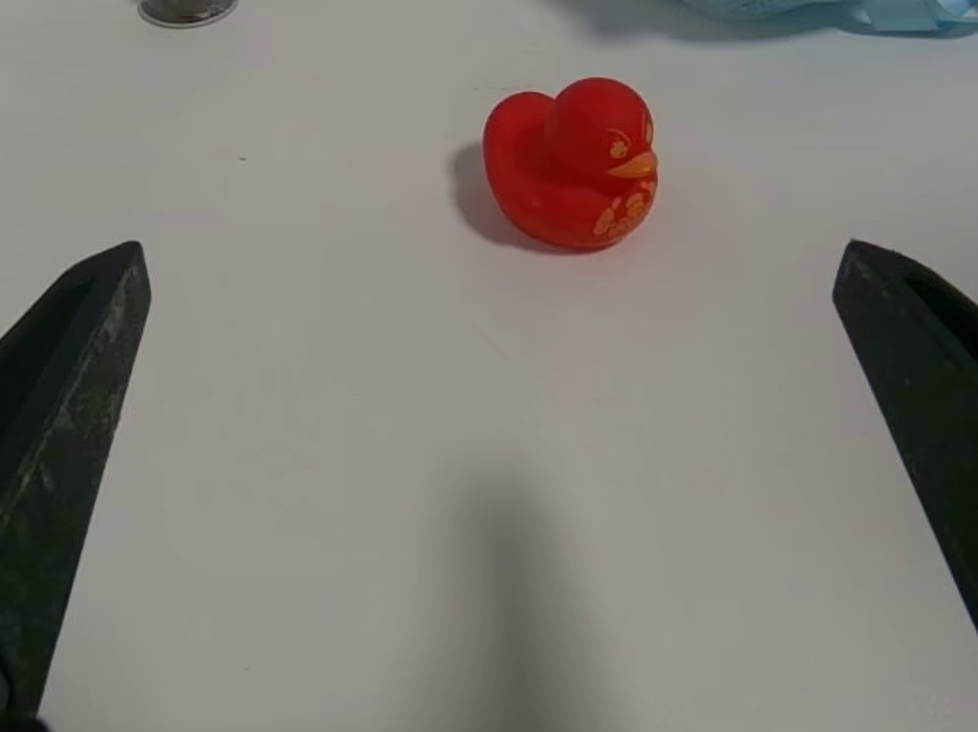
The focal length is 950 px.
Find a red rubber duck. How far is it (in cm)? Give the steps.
Pixel: (567, 151)
Opposite edges: (491, 186), (652, 150)
Apparent span = sqrt((652 - 491)^2 + (186 - 150)^2) = 165 px
Actual span: about 4.3 cm
Depth = focal length * actual span / apparent span = 950 * 4.3 / 165 = 24.8 cm
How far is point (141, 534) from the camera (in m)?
0.200
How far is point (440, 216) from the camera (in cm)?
26.5
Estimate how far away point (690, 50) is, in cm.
32.0
